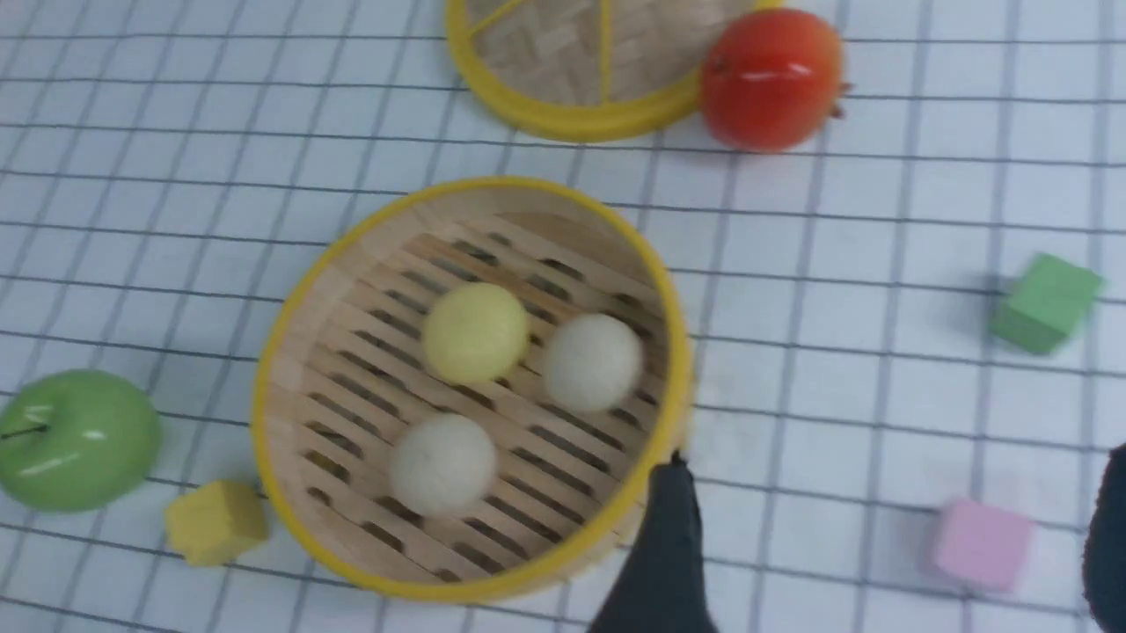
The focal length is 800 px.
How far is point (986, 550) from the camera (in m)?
0.338
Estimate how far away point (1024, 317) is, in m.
0.366
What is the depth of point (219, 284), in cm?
53.5
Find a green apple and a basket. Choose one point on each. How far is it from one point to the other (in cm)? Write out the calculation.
Green apple: pixel (80, 420), depth ≈ 44.3 cm
Basket: pixel (517, 234), depth ≈ 45.5 cm
Offset in the image plane ≈ 26.2 cm
Depth offset = 45.5 − 44.3 = 1.2 cm
Distance = √(offset in the image plane² + depth offset²) = √(26.2² + 1.2²) = 26.2 cm
